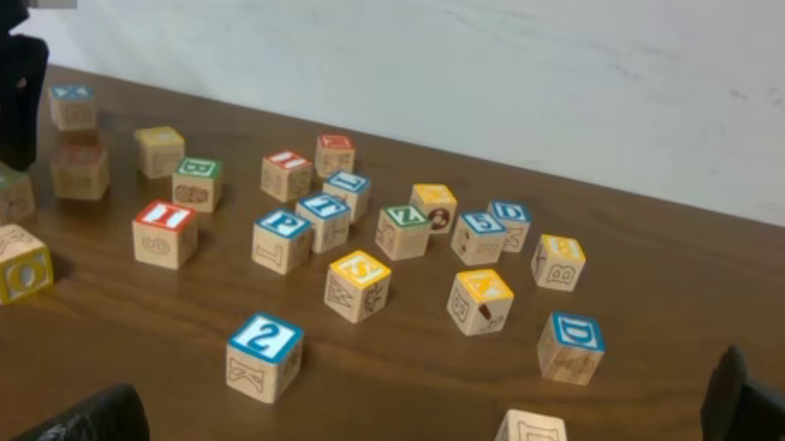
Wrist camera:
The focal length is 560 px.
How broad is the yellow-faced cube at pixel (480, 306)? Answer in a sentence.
Side to side, the width of the yellow-faced cube at pixel (480, 306) is about 42 mm.
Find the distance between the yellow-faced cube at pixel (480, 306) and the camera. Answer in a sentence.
The z-distance from the camera to the yellow-faced cube at pixel (480, 306) is 356 mm.
